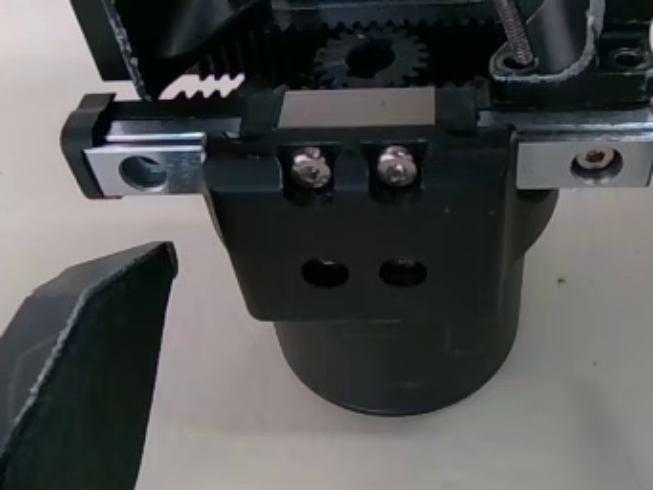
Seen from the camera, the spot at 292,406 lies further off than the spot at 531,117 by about 0.049 meters.
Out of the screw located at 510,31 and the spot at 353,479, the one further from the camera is the spot at 353,479.
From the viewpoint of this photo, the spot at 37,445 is 0.064 meters away.
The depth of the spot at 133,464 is 0.087 meters.
